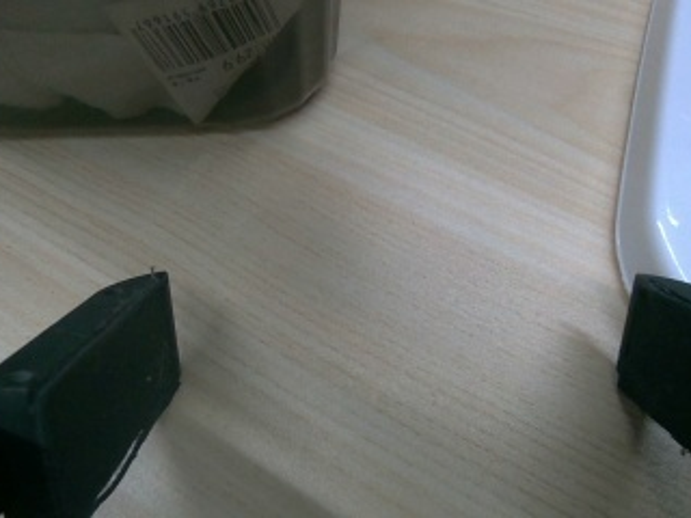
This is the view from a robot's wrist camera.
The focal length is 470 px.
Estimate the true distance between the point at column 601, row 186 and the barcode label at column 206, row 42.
The distance is about 0.10 meters.

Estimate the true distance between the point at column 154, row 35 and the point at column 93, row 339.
The distance is about 0.06 meters.

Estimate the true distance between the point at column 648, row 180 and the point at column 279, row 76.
The distance is about 0.09 meters.

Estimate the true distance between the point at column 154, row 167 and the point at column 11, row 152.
The distance is about 0.04 meters.

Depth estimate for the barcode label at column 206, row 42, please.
I'd say 0.10 meters.

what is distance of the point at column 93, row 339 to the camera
Depth: 0.06 meters.

